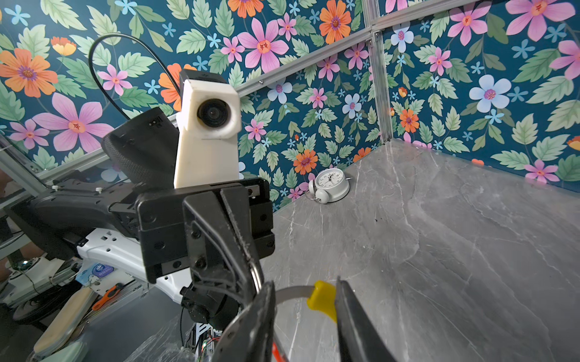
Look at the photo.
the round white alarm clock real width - 121 mm
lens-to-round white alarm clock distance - 650 mm
